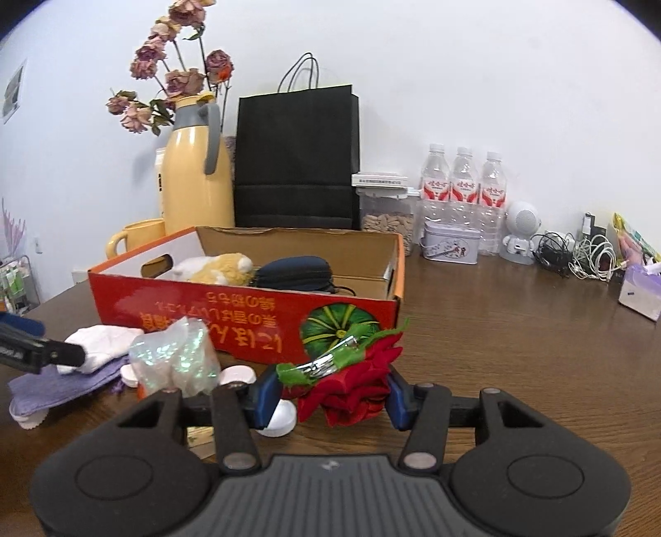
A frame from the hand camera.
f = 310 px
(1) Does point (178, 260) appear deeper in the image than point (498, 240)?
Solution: no
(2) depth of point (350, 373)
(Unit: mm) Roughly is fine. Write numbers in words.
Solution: one hundred twenty millimetres
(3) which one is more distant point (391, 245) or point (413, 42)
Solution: point (413, 42)
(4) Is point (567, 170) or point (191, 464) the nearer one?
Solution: point (191, 464)
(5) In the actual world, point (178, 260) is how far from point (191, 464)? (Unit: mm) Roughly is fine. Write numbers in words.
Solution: four hundred twenty-one millimetres
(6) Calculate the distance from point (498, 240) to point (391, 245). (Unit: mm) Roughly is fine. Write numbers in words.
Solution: three hundred thirty-one millimetres
